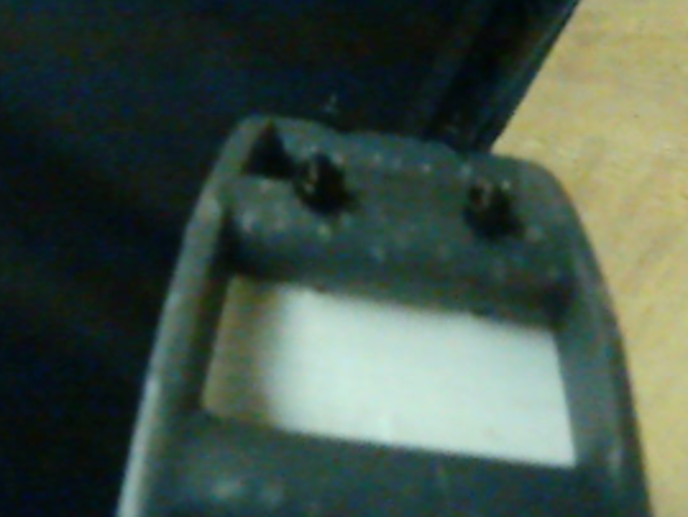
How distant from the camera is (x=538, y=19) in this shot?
553 mm

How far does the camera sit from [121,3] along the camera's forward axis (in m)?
0.492

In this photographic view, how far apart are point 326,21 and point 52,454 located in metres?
0.349

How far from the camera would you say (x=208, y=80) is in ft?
1.693

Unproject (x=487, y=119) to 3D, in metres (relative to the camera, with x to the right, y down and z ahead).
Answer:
(0.096, -0.096, 0.561)

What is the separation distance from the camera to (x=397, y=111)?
0.555 metres

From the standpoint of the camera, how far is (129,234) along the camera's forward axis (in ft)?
1.718

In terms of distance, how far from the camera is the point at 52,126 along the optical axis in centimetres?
49.6

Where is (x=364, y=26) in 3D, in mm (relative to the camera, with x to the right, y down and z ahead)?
(8, -154, 534)

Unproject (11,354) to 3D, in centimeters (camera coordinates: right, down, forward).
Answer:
(-22.5, 6.6, 51.6)

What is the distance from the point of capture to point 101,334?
0.531m

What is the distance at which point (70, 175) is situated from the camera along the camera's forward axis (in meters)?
0.505

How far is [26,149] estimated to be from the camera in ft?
1.623
